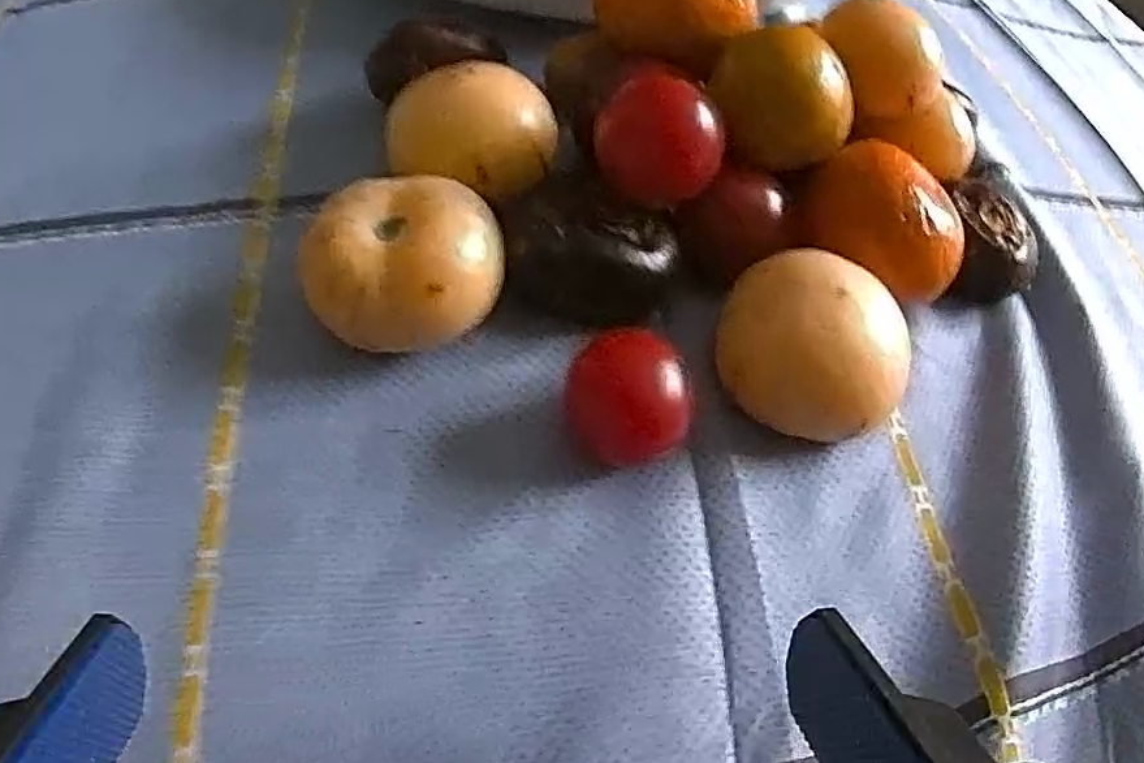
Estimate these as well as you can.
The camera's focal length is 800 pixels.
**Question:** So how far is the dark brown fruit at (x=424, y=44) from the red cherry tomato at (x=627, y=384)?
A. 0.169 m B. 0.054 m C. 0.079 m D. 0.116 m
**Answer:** D

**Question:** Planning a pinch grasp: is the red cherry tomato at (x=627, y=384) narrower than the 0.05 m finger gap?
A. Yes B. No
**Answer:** A

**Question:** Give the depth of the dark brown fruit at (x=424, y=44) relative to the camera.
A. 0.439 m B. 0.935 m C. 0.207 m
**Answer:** C

